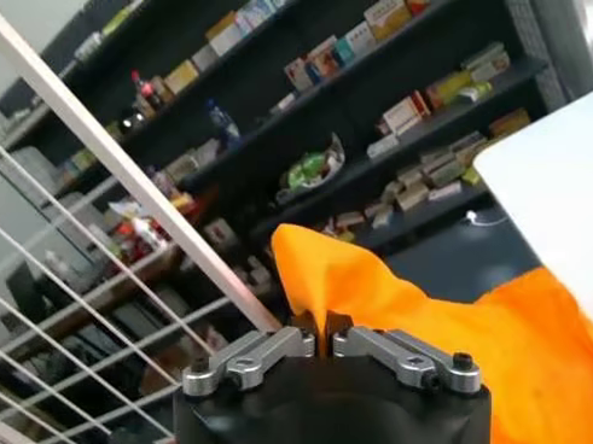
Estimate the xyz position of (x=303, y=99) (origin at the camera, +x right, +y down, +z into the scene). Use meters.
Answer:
(0.029, -0.488, 1.585)

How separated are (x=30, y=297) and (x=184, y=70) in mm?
1212

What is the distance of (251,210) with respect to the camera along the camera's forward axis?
190.7 centimetres

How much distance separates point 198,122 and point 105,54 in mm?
473

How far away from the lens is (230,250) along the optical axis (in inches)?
74.24

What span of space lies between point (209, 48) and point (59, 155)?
3.357 feet

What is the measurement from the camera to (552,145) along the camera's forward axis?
1.591 ft

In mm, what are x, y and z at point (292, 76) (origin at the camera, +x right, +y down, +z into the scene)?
(-16, -631, 1726)

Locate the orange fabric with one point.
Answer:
[394,308]

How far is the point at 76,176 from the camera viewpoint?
2.021 metres

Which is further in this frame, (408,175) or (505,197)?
(408,175)

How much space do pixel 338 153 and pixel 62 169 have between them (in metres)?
1.439

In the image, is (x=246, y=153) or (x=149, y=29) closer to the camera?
(x=149, y=29)

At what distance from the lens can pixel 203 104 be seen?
6.119 ft

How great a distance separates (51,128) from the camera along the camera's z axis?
1953 millimetres

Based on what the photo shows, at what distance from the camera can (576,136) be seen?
46.8 centimetres

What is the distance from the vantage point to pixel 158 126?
193.3cm

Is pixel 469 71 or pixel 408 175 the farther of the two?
pixel 408 175
